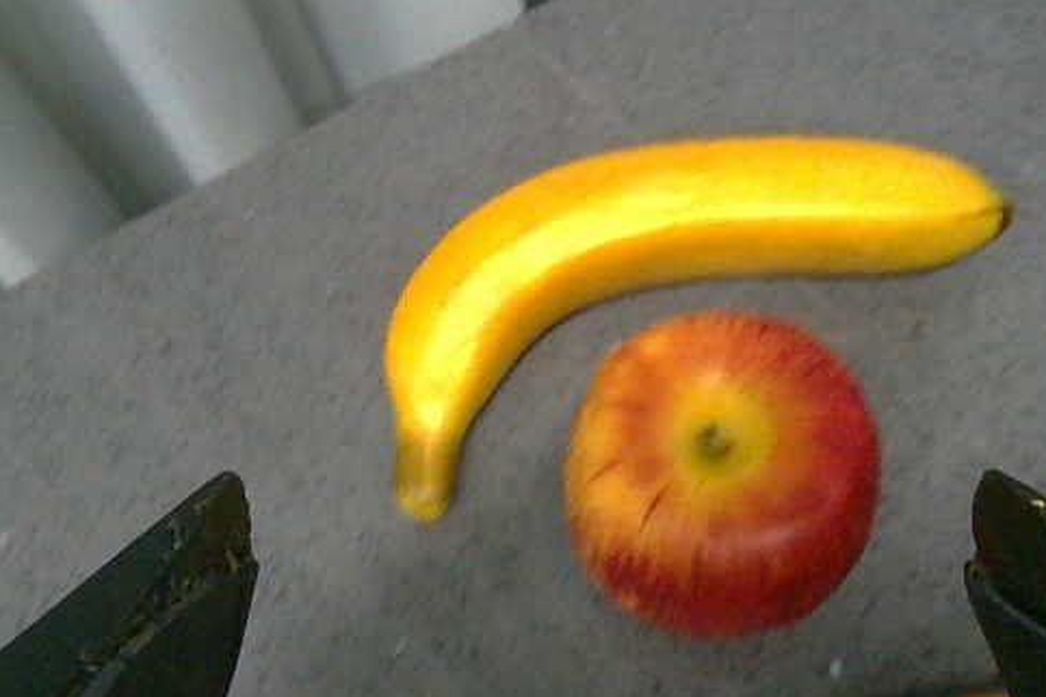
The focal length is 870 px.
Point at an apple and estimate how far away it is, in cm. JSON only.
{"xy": [722, 462], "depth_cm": 17.3}
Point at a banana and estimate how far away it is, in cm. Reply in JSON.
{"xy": [600, 226], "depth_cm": 24.8}
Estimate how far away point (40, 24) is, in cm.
29.6
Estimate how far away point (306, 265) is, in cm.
30.4
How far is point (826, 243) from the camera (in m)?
0.25
